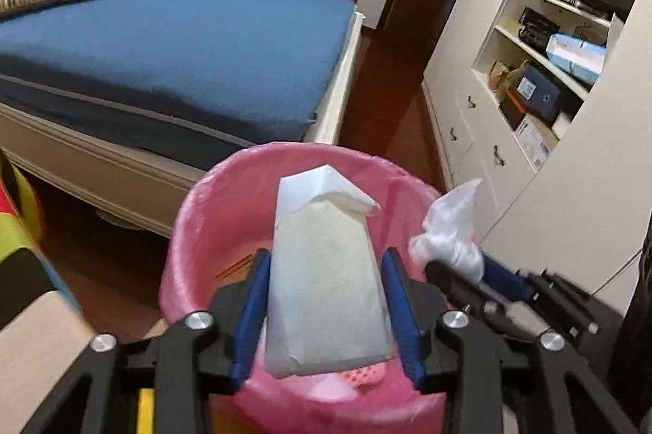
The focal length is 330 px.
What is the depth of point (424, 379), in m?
0.06
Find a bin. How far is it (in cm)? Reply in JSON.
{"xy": [225, 219], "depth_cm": 26.2}
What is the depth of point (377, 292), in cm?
10.2
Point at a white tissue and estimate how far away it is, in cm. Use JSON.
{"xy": [327, 316], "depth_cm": 9.5}
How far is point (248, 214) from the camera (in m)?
0.29
